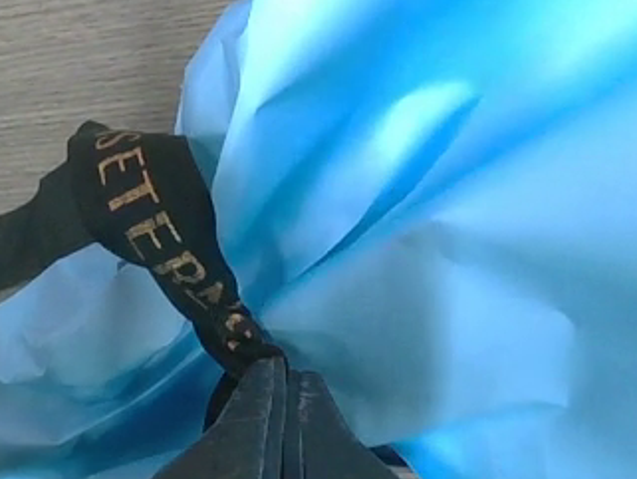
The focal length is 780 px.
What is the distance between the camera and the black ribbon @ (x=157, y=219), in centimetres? 14.0 cm.
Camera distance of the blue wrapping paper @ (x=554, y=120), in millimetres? 137 mm.
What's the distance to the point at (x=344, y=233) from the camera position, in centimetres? 14.3 cm.
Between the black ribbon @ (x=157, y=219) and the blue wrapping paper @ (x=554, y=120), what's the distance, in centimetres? 7.2 cm.
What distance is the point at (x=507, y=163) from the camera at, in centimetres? 13.6 cm.
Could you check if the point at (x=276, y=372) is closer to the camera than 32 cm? Yes.
